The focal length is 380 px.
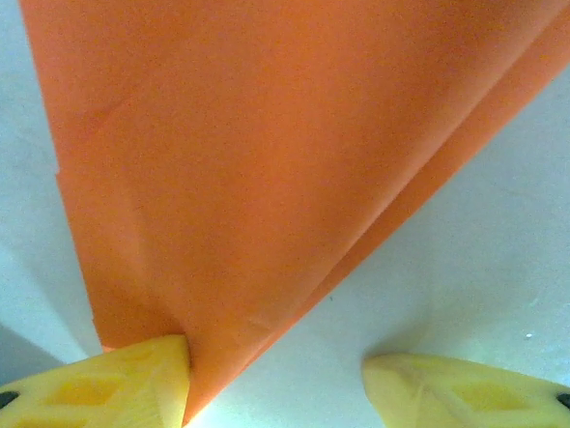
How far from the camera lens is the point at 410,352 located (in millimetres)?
79

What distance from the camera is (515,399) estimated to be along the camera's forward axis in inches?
2.56

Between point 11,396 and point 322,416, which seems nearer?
point 11,396

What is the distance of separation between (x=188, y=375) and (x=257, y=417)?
2.1 centimetres

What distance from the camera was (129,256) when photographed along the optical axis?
0.243ft

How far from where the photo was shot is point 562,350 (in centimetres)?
6.7

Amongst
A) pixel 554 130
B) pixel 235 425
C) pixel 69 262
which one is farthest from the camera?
pixel 235 425

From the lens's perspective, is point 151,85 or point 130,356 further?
point 130,356

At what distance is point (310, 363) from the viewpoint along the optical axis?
3.15 inches

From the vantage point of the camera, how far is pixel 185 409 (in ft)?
0.32

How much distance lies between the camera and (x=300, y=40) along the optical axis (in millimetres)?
49

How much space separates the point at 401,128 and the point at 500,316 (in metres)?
0.04

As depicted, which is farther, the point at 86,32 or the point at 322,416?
the point at 322,416

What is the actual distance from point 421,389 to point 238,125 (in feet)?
0.19

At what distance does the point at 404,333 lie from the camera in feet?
0.23

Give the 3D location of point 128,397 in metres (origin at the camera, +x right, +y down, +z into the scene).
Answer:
(-0.026, 0.031, 0.063)

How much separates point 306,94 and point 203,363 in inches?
2.61

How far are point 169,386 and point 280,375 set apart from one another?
2.4 cm

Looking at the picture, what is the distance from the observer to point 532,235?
0.06m

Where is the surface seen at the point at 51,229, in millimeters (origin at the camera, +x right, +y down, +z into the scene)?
(-42, 3, 68)

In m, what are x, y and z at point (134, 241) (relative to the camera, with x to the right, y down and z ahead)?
(-0.029, 0.005, 0.072)

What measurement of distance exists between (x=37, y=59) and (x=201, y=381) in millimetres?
74

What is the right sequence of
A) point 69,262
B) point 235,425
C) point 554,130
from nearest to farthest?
point 554,130, point 69,262, point 235,425
